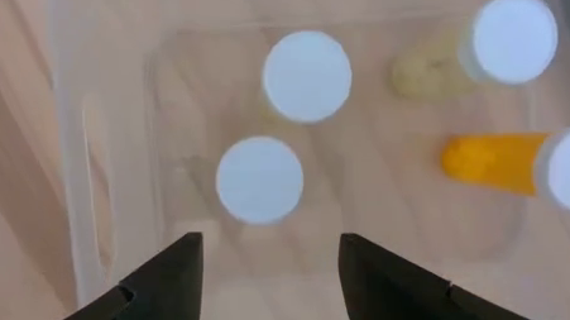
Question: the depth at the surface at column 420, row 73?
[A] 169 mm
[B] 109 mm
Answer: A

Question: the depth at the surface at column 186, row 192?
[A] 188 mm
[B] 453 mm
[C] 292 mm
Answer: A

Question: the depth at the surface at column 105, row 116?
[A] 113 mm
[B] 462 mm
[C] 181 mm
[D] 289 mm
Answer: C

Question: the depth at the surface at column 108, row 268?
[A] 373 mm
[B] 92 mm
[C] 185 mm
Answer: C

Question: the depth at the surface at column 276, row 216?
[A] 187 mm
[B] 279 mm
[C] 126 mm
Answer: C

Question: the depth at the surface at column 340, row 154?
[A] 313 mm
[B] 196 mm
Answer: B

